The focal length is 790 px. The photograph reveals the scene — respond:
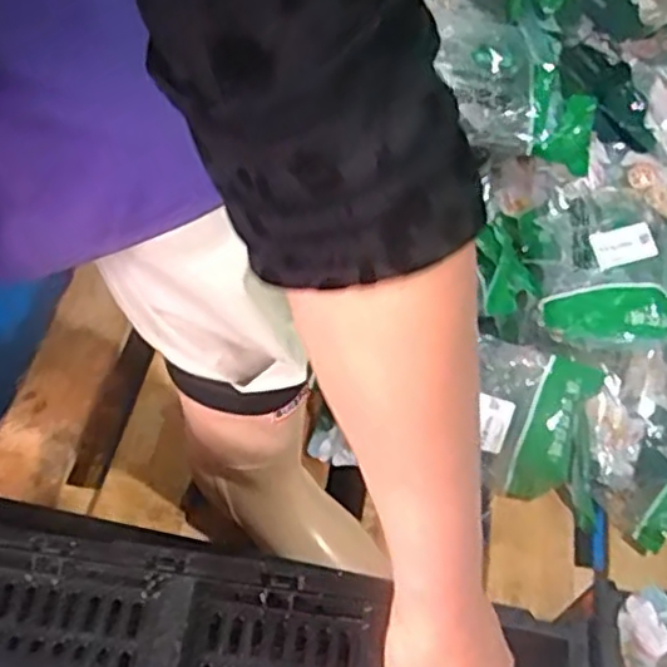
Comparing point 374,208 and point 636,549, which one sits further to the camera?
point 636,549

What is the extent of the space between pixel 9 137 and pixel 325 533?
0.47 m

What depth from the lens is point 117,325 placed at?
3.365 feet

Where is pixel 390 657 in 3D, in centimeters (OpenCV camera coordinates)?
(3.1, 17.9, 43.7)

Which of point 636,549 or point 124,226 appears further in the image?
point 636,549

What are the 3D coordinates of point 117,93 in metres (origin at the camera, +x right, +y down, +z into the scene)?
(-0.127, -0.141, 0.458)

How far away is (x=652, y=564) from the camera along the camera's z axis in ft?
2.87

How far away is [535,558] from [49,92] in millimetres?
697

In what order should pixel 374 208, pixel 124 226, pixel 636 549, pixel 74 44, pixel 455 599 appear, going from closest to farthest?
pixel 374 208
pixel 455 599
pixel 74 44
pixel 124 226
pixel 636 549

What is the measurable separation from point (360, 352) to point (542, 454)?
23.02 inches

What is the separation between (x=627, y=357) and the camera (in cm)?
92.0

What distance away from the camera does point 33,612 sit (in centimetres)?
52.9

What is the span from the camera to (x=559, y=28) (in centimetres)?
96.0

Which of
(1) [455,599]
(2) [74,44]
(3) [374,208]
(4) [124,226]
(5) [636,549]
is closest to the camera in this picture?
(3) [374,208]

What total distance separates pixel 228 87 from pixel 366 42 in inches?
1.67

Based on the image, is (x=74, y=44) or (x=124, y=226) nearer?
(x=74, y=44)

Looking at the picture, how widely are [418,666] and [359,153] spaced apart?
0.29 metres

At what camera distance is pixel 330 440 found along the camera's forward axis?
0.91 m

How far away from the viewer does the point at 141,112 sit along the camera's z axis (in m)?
0.46

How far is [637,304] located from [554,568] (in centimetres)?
30.1

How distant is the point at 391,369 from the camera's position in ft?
1.09

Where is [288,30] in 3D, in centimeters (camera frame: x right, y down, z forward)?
(-1.3, -8.4, 21.8)

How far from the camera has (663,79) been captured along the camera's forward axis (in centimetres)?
93.7
